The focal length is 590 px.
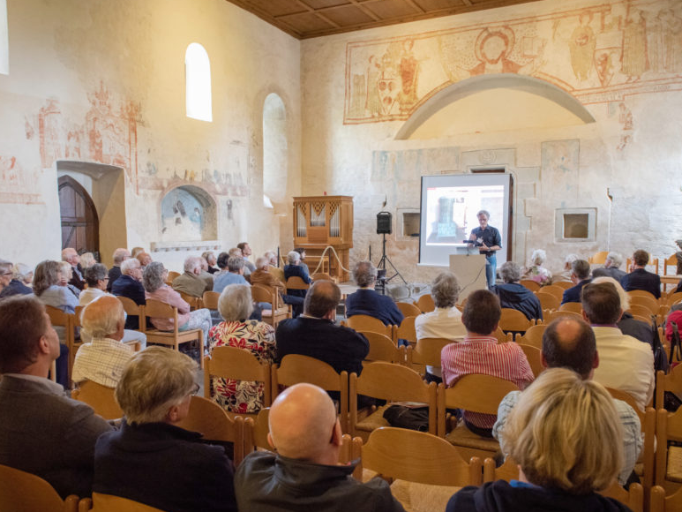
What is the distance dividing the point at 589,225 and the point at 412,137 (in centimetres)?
477

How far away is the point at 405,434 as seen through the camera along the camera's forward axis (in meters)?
2.05

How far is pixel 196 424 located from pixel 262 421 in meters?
0.33

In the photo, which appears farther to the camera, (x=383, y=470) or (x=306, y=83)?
(x=306, y=83)

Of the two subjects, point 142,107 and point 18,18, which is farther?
point 142,107

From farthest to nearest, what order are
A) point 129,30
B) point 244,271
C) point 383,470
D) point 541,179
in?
point 541,179 → point 129,30 → point 244,271 → point 383,470

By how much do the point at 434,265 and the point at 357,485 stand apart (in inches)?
472

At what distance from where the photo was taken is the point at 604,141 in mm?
12605

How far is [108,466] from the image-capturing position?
5.95 feet

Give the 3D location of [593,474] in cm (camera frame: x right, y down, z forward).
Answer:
(57, 49, 131)

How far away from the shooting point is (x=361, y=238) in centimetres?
1533

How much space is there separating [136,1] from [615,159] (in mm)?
10061

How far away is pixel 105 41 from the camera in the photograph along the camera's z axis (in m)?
10.7

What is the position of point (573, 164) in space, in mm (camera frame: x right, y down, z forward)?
(5053, -1983, 12945)

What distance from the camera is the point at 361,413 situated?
3.58m

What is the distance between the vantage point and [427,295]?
7.09 metres

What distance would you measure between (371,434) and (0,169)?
8.83 meters

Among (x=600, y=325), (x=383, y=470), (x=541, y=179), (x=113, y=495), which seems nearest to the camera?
(x=113, y=495)

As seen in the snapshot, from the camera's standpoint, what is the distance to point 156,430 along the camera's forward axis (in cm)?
184

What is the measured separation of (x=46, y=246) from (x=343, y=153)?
26.2 feet

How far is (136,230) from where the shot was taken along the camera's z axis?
1126 cm

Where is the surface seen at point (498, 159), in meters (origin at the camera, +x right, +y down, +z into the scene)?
(3.64, -2.22, 13.71)
